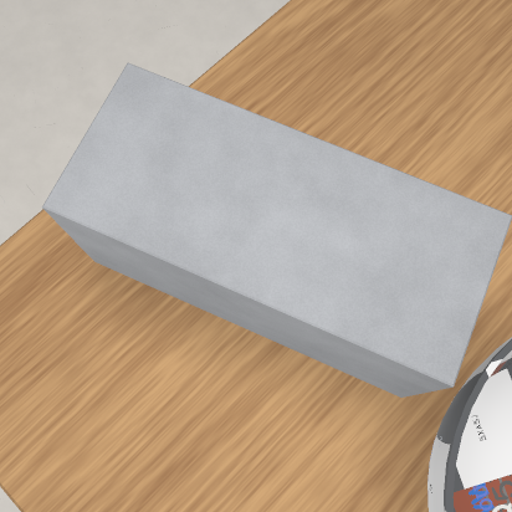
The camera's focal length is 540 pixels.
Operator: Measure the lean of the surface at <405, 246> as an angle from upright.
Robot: 90 deg.
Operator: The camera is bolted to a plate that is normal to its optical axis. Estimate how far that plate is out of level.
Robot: 18 deg.
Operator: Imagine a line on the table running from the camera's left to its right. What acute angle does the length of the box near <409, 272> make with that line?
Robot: 24 deg.
